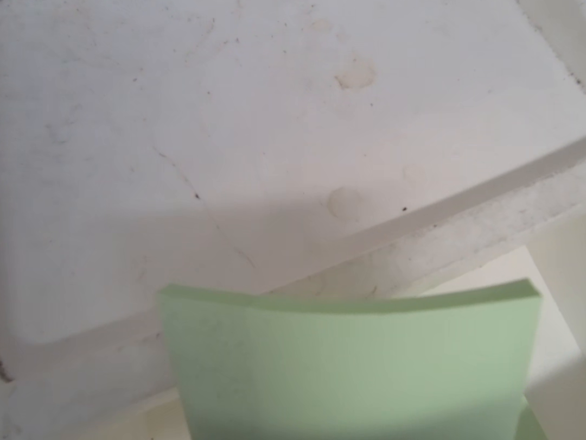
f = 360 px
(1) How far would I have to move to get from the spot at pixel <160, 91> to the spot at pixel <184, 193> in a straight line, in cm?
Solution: About 4 centimeters.
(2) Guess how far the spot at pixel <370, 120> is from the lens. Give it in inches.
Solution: About 6 inches.
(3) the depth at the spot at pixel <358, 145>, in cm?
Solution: About 14 centimeters.
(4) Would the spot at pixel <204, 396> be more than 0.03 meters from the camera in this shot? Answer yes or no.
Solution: Yes.
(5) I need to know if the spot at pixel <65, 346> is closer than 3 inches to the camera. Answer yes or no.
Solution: No.
